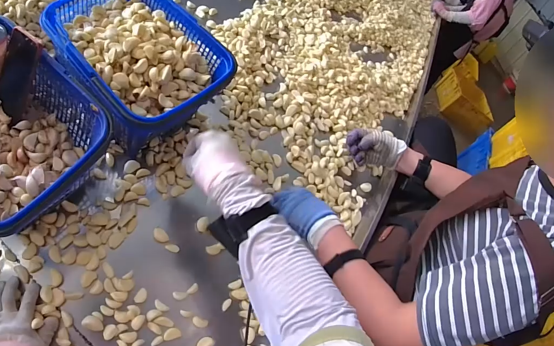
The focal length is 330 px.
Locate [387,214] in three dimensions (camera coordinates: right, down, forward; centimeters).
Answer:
(26.3, 9.7, 74.0)

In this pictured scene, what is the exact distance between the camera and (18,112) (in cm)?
39.9

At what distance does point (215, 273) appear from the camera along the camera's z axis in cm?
65.0

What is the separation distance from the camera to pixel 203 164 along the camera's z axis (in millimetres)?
436

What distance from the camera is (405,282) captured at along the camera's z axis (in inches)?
19.91

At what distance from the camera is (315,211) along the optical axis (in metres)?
0.549

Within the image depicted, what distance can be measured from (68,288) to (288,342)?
341mm

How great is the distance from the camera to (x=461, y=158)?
166.0cm

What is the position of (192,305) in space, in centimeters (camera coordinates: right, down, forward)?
(-16.6, 28.5, 65.0)

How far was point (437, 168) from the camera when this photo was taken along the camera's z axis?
0.703 metres

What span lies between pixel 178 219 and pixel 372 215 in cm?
42.0

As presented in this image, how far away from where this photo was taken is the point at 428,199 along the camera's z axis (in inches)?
28.81

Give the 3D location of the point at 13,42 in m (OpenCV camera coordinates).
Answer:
(-0.383, -0.199, 0.349)

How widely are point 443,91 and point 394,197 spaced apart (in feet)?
8.038

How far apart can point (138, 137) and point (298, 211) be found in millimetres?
300

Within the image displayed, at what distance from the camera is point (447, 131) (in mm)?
854

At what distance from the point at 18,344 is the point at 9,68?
1.419 ft
